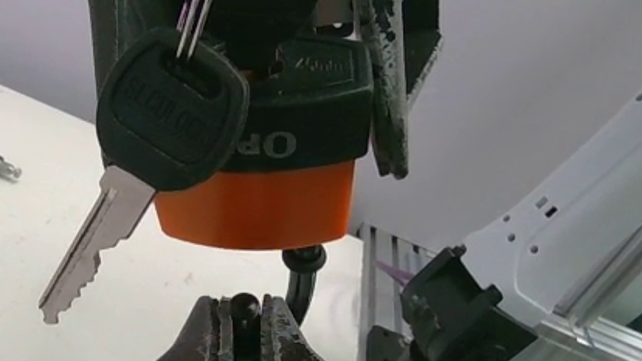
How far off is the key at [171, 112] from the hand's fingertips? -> 66 millimetres
